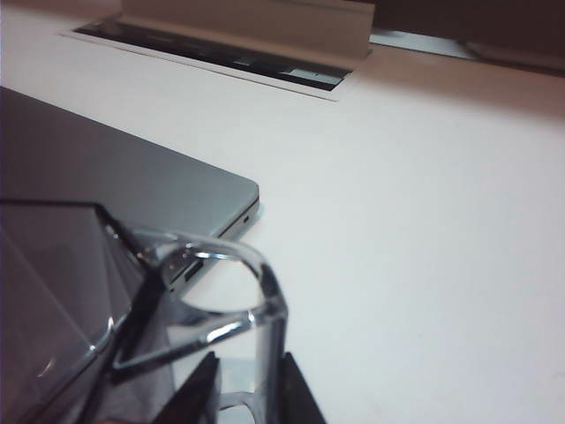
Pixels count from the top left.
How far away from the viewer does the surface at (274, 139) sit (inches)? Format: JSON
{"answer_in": 12.6}
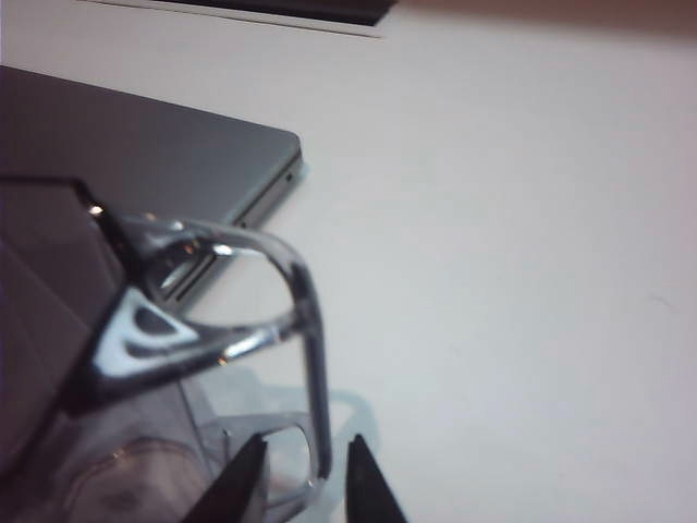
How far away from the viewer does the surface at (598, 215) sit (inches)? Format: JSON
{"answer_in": 8.9}
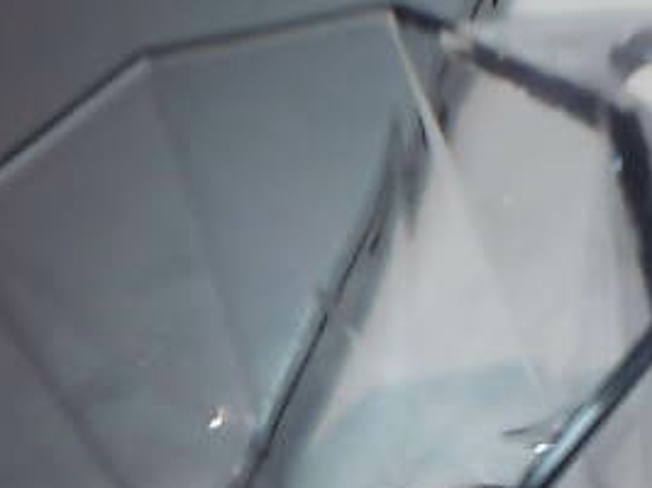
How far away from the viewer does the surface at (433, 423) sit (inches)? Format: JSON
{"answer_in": 8.3}
